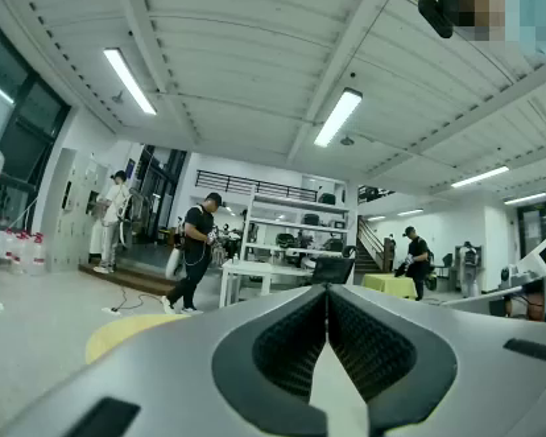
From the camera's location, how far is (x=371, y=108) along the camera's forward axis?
88.90 inches

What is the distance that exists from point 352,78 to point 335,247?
308.9 cm

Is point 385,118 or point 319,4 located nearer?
point 319,4

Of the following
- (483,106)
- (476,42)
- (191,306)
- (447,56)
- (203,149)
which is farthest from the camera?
(203,149)

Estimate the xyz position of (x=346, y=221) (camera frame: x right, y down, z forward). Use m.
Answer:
(1.541, 0.080, 4.057)

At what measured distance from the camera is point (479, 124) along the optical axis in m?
1.566

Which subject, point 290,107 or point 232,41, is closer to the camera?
point 232,41

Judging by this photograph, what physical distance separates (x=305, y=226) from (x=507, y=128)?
3.893m

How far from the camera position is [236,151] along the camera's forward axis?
14.404ft

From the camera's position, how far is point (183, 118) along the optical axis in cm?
319.3

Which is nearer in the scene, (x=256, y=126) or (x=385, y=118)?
(x=385, y=118)

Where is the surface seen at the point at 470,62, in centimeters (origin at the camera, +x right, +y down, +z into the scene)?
(192.0, -157.5, 99.9)

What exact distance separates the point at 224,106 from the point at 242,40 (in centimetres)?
132.5

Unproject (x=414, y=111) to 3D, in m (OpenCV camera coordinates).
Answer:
(1.897, -1.465, 2.028)

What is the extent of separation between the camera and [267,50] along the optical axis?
5.706ft

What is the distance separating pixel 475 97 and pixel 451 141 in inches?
46.65

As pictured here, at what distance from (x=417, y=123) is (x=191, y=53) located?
10.623 ft

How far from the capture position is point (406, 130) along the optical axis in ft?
8.142

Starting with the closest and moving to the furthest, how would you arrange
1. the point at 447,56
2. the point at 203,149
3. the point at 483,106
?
the point at 447,56 → the point at 483,106 → the point at 203,149

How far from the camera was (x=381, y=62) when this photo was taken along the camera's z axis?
4.884ft

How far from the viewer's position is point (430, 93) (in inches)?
63.90

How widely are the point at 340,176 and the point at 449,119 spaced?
2.749 m

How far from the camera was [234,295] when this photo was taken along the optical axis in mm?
3389
